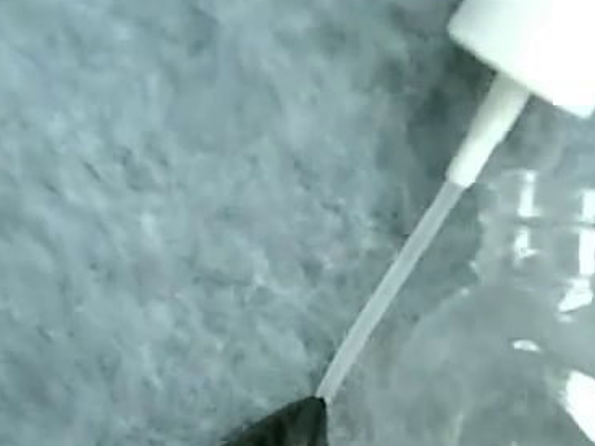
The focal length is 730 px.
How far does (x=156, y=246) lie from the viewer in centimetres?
12.0

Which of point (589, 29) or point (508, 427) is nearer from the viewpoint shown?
point (589, 29)

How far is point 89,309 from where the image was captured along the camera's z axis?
0.405 feet

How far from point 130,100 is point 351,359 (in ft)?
0.17

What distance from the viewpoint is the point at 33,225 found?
121 mm

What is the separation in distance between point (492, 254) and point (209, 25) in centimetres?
5.5

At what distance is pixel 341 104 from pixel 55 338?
0.199 ft

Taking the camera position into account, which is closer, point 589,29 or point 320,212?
point 589,29

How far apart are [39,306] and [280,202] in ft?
0.14

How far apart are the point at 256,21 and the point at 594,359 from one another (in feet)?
0.25

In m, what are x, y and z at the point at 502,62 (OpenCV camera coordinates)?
(0.026, -0.021, 0.093)

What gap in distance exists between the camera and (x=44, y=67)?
0.12 m

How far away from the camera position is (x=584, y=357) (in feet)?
0.38

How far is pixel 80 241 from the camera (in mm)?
121

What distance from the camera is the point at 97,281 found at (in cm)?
12.2

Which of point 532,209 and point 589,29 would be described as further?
point 532,209

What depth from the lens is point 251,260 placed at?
0.12 meters

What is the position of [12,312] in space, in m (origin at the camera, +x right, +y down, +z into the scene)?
(-0.046, 0.015, 0.125)

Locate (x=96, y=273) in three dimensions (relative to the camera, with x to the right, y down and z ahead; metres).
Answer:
(-0.032, 0.008, 0.122)

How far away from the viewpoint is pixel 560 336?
117 millimetres
